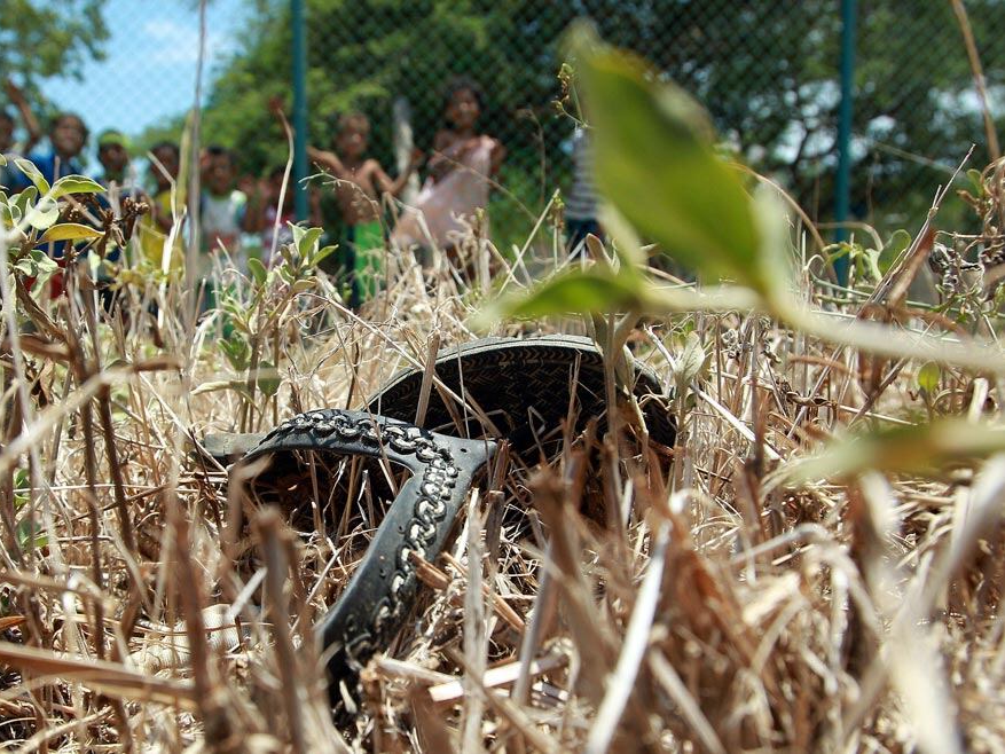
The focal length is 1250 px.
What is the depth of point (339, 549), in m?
0.544
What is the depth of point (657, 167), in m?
0.321
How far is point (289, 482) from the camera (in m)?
0.572
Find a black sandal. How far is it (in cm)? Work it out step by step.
Position in the image: (445, 461)
Endpoints: (320, 626), (594, 344)
Size in pixels = √((594 - 320)² + (626 - 344)²) = 393 px
True size ≈ 16.5 cm
Depth = focal length × true size / size in pixels = 1250 × 16.5 / 393 = 52.5 cm
